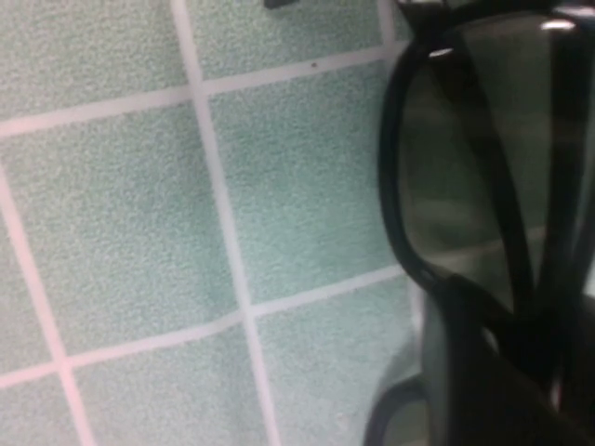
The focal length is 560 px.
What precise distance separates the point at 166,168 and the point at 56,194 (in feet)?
0.068

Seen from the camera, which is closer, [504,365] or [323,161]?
[504,365]

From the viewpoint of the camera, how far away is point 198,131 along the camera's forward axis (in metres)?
0.111

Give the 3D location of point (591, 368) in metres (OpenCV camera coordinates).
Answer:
(0.050, 0.023, 0.096)

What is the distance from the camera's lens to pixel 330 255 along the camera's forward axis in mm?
126

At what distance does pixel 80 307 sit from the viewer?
11.4 cm

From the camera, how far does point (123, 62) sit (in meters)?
0.104

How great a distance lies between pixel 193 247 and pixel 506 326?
2.64 inches

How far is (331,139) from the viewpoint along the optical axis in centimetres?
11.9

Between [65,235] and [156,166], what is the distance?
22 millimetres

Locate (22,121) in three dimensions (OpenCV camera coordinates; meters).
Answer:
(-0.049, -0.020, 0.102)

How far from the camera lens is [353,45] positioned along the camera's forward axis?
11.4cm

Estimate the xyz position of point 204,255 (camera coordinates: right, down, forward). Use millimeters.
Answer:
(-19, 4, 118)

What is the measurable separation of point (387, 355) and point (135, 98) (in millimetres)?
82

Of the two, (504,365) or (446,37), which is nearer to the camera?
(504,365)

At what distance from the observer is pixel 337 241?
0.125 m

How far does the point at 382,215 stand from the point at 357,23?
4.0 cm

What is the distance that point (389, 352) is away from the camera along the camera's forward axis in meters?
0.137

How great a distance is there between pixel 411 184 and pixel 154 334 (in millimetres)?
63

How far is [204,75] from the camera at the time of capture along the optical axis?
0.108 m

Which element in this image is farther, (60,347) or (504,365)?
(60,347)
